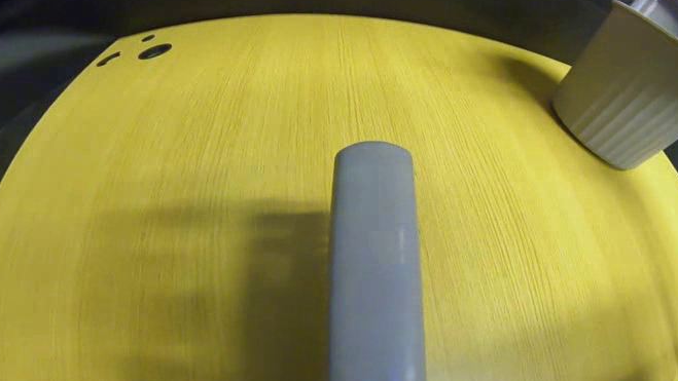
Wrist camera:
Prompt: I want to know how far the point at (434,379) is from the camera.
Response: about 15.3 cm

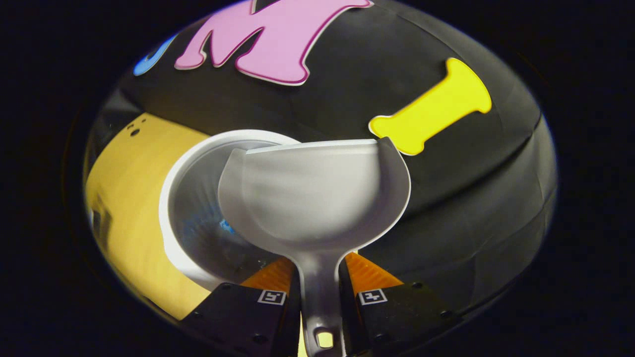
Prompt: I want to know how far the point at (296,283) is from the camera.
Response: about 8.7 cm

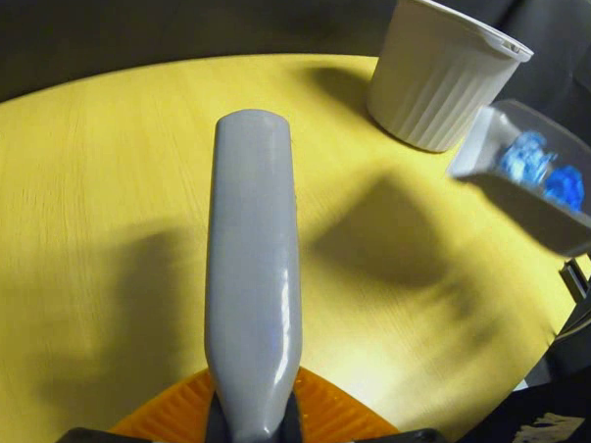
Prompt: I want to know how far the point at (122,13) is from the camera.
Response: about 30.0 cm

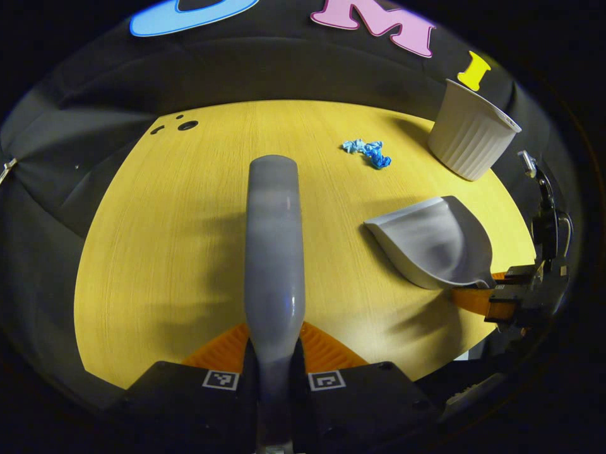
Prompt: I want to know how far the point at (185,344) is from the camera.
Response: about 15.5 cm

